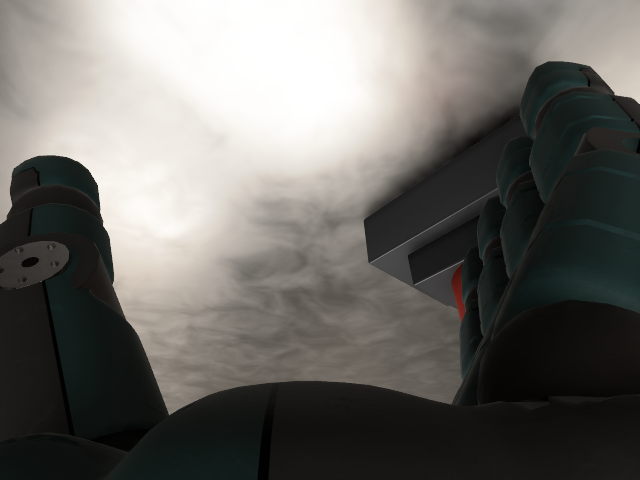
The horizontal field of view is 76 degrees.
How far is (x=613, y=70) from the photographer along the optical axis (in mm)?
269

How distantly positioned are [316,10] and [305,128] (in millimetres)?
82

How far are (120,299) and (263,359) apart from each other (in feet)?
0.799

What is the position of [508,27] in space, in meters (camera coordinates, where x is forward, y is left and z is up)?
(0.245, -0.113, 0.127)

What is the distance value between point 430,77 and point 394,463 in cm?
27.8

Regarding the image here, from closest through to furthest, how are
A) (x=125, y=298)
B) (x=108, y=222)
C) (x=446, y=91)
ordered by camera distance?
1. (x=446, y=91)
2. (x=108, y=222)
3. (x=125, y=298)

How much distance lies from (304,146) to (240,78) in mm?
69

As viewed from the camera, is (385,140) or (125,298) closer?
(385,140)

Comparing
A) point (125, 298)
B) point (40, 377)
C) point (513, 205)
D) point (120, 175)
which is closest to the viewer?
point (40, 377)

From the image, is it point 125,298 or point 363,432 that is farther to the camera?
point 125,298

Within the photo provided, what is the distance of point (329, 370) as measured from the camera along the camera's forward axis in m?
0.684

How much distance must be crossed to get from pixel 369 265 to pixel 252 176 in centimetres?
17.1

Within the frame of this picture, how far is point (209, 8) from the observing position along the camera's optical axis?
23.3 centimetres

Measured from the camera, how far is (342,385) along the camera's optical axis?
0.044m

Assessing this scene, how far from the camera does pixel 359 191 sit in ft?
1.155

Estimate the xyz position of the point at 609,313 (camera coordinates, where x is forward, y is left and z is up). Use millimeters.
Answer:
(51, -36, -9)

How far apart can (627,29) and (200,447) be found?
12.79 inches

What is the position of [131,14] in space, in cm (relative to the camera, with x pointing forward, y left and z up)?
(23.4, 10.8, 12.9)

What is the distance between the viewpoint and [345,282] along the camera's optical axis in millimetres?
467

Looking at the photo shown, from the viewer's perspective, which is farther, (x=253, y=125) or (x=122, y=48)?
(x=253, y=125)

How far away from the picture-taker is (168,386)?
0.727 metres

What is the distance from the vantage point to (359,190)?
0.351 meters

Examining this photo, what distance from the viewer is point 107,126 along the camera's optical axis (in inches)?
11.57
